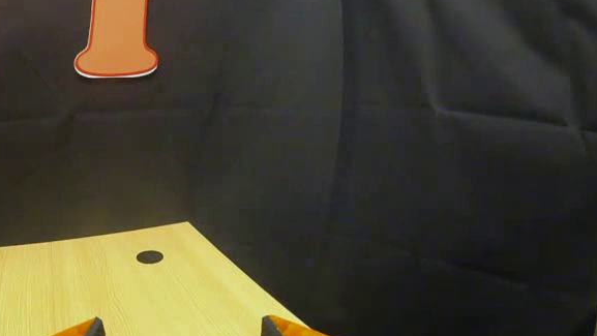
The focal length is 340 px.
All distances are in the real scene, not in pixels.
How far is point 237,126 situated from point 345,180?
294 mm

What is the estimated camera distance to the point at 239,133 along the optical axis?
786 mm

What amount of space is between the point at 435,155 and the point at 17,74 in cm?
82.6

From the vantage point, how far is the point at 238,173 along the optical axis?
78.6 cm

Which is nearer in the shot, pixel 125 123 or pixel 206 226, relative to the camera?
pixel 125 123

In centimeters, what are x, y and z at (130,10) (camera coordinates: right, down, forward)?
(-28.1, -34.1, 49.5)

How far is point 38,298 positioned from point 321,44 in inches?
31.91

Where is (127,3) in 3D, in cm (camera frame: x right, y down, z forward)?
(-28.3, -35.6, 48.4)

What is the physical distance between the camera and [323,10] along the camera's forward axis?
2.310 feet

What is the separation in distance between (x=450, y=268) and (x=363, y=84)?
502 mm

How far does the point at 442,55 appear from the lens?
0.63 meters

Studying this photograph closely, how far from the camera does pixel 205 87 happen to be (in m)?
0.68

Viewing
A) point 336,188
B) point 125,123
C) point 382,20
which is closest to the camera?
point 125,123

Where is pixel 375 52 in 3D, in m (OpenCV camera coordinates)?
(0.193, -0.288, 0.705)

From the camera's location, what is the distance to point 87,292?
42.9 cm

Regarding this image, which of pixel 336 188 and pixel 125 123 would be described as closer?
pixel 125 123

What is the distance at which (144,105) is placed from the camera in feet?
1.95

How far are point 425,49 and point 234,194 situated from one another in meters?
0.60

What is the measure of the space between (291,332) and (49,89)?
1.905 feet

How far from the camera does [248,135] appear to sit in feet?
2.51

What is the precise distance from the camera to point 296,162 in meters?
0.78

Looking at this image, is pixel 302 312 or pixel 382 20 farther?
pixel 302 312

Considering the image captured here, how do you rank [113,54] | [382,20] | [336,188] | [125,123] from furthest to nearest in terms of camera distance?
[336,188] → [382,20] → [125,123] → [113,54]
